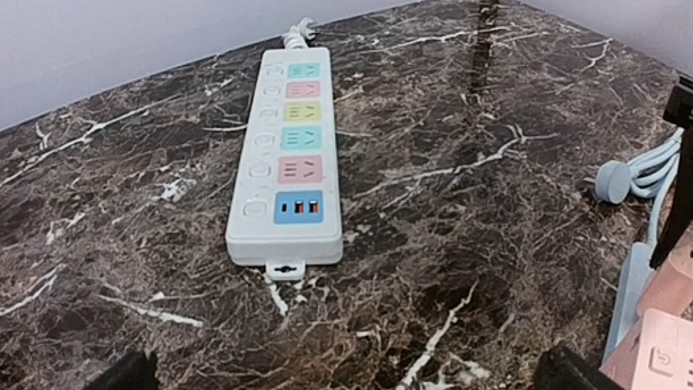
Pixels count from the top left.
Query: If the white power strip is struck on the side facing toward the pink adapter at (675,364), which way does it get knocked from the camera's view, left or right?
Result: left
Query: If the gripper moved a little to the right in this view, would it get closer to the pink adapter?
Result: yes
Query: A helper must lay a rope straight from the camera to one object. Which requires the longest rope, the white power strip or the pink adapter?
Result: the white power strip
